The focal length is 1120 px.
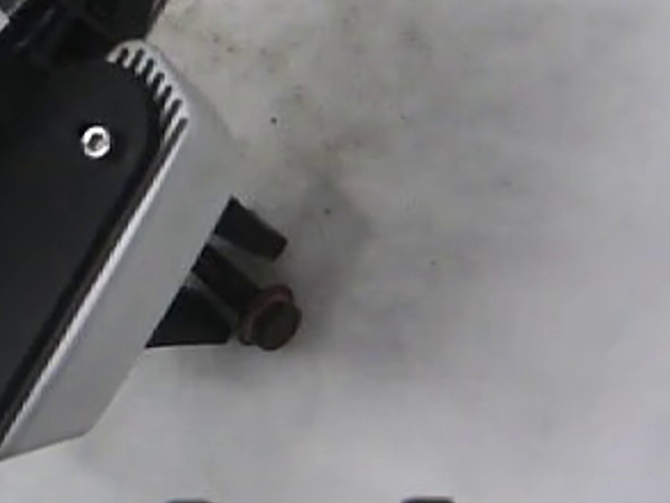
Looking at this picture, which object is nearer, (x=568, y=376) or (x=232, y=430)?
(x=568, y=376)

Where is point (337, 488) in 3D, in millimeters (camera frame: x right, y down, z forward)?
(1, 67, 314)

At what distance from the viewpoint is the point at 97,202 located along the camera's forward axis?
175 mm

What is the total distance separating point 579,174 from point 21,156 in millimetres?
168

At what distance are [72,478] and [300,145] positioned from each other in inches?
4.93

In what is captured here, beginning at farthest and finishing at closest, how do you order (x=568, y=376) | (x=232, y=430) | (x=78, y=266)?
1. (x=232, y=430)
2. (x=568, y=376)
3. (x=78, y=266)

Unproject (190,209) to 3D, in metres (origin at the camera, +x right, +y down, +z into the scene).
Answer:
(-0.024, -0.007, 0.183)

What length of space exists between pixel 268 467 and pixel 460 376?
0.063 m

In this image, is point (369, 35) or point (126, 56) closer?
point (126, 56)

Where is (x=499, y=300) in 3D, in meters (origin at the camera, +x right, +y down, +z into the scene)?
(0.045, 0.013, 0.306)

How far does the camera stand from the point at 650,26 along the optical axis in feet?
0.993

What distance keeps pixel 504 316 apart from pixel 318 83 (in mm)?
90

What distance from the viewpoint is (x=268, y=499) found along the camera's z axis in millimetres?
321

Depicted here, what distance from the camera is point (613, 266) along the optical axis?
29.6 cm

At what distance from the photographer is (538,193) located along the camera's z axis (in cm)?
30.7

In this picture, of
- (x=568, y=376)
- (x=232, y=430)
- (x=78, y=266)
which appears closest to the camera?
(x=78, y=266)

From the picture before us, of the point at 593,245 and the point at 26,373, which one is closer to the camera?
the point at 26,373

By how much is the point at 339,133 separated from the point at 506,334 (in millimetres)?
78

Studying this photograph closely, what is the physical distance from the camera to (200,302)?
29.6 cm

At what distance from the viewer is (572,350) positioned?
0.974ft

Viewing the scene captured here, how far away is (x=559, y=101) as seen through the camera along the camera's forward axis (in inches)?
12.14

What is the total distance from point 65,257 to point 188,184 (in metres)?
0.023

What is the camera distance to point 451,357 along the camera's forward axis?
308mm
